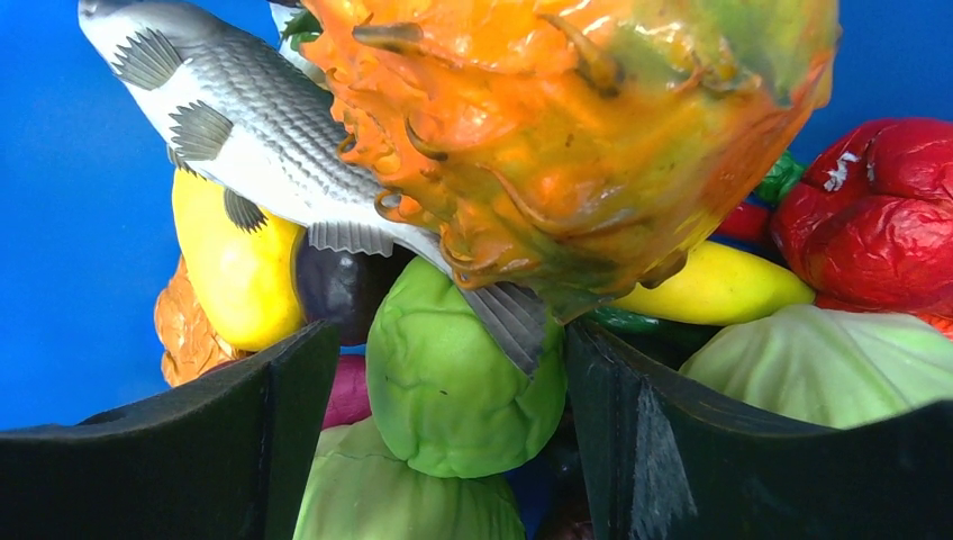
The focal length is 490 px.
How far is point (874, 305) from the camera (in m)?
0.143
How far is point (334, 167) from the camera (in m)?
0.153
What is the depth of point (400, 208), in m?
0.111
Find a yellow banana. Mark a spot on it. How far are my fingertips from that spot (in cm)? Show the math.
Where the fingertips would meet: at (450, 331), depth ≈ 14.9 cm
Yellow banana: at (733, 287), depth ≈ 15.6 cm
Ahead = object depth - fingertip depth = 15.6 - 14.9 = 0.7 cm
Right of the fingertips ≈ 9.1 cm
Down from the fingertips ≈ -1.3 cm
Distance = √(ahead² + right² + down²) = √(0.7² + 9.1² + (-1.3)²) = 9.2 cm
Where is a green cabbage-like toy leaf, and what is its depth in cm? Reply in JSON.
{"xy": [835, 368], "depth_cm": 12.0}
